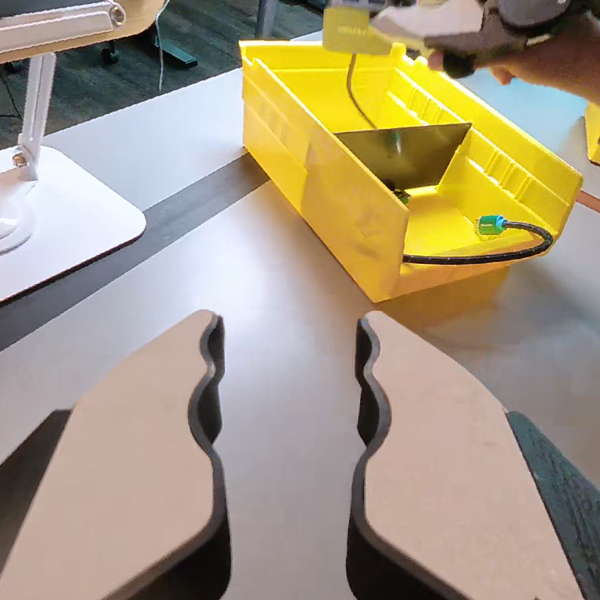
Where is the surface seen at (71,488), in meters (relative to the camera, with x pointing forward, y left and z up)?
(0.074, 0.034, -0.028)

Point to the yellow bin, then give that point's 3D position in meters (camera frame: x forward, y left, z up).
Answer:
(350, 195), at (0.441, -0.040, 0.082)

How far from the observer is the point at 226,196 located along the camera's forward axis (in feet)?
1.745

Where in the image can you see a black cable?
[484, 260]

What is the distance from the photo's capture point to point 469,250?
460 mm

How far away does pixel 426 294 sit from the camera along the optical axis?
0.485 metres

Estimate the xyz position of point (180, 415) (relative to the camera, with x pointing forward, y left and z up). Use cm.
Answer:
(9.0, 2.1, -2.1)

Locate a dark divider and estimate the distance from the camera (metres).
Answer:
(403,152), 0.548 metres

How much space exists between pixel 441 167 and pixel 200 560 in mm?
584

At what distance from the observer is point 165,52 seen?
239.3 cm

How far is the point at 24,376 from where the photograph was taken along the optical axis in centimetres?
33.7

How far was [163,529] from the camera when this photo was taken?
6.8 cm

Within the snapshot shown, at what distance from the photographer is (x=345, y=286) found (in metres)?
0.471

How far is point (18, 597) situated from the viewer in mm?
59

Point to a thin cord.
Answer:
(351, 74)
